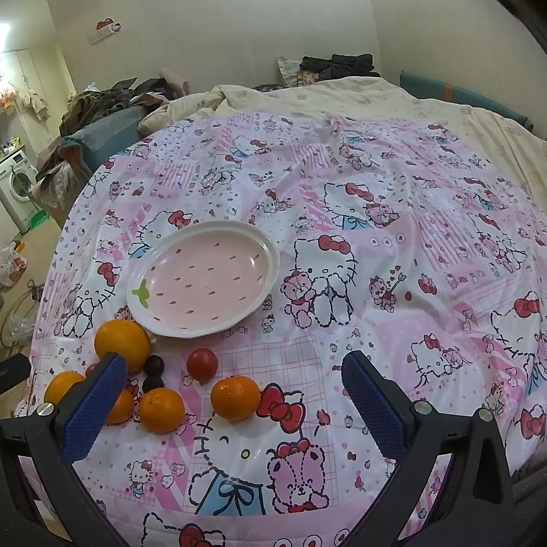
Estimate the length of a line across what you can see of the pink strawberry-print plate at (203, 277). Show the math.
Physical span ~ 19.3 cm
Edges: (134, 317), (271, 242)
Span in the image = sqrt((271 - 134)**2 + (317 - 242)**2) = 156 px
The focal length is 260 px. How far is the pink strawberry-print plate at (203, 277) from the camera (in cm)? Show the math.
Depth = focal length * physical span / span in the image = 260 * 19.3 / 156 = 32.2 cm
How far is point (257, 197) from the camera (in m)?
0.45
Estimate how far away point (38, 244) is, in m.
1.72
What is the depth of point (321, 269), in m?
0.29
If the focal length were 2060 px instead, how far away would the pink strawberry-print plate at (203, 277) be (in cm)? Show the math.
Depth = focal length * physical span / span in the image = 2060 * 19.3 / 156 = 254.9 cm
